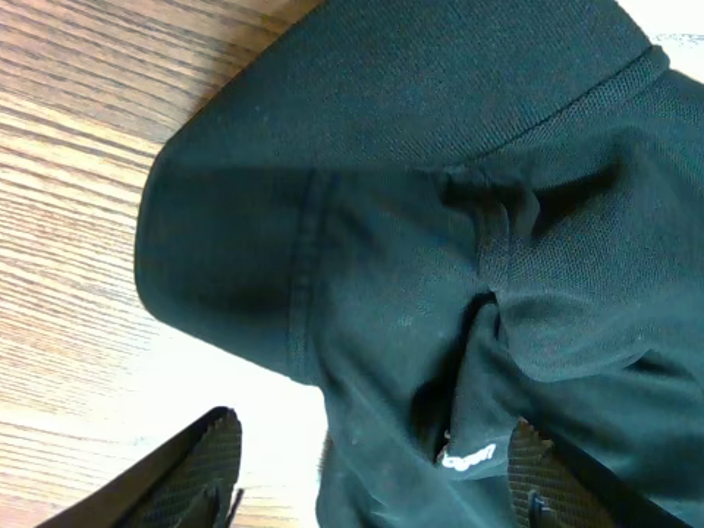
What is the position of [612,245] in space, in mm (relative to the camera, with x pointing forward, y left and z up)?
(157, -89, 6)

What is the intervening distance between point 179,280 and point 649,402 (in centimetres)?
21.3

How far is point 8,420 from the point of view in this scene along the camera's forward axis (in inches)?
10.01

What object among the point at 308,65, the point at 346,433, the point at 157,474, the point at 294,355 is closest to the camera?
the point at 157,474

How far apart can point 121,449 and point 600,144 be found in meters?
0.272

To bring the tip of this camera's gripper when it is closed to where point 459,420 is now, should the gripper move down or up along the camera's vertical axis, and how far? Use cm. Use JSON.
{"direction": "down", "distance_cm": 3.4}

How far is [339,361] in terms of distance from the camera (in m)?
0.196

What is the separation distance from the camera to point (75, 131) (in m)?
0.172

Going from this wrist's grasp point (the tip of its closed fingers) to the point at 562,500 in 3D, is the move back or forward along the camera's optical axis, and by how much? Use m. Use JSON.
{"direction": "back", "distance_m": 0.026}

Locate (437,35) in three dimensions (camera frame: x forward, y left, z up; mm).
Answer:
(141, -26, 68)

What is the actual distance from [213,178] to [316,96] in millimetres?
52

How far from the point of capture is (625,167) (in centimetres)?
15.6

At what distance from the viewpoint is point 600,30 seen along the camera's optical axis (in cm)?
13.9

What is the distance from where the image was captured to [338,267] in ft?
0.603

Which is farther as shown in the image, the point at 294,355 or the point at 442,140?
the point at 294,355

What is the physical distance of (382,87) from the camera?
0.149 m

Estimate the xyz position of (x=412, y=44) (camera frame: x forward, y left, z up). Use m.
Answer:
(0.142, -0.018, 0.066)

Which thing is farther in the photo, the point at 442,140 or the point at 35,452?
the point at 35,452

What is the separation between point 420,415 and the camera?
209 mm

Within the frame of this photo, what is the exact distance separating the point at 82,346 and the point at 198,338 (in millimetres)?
65

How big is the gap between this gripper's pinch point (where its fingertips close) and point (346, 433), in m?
0.132

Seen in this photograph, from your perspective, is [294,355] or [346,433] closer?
[294,355]

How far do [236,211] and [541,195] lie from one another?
11.2 cm

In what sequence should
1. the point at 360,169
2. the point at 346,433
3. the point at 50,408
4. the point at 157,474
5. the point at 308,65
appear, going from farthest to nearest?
the point at 50,408 → the point at 346,433 → the point at 360,169 → the point at 308,65 → the point at 157,474

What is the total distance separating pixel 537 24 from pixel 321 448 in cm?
21.5

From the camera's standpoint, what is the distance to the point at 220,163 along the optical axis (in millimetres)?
169

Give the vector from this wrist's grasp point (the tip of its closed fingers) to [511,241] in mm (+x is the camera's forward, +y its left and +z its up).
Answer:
(71, -52, 42)
